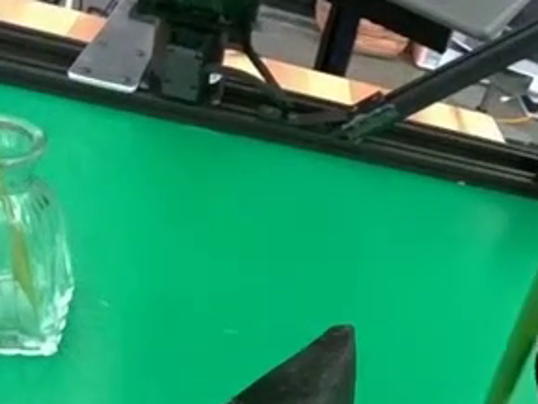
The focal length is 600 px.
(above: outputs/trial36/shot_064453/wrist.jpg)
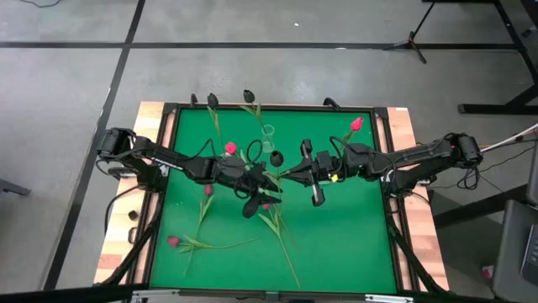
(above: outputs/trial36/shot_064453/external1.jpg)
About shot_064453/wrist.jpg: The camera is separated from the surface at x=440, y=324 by 39.0 centimeters.
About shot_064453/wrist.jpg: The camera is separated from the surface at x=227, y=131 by 52.9 centimeters.
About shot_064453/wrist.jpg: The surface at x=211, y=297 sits 37.5 centimeters from the camera.
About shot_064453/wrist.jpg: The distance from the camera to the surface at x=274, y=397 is 7.4 centimeters.
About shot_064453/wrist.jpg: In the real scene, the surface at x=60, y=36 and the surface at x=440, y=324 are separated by 40.5 centimeters, point to point.
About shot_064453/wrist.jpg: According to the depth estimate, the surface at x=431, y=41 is 81.2 centimeters from the camera.
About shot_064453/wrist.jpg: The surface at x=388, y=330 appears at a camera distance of 37.8 centimeters.
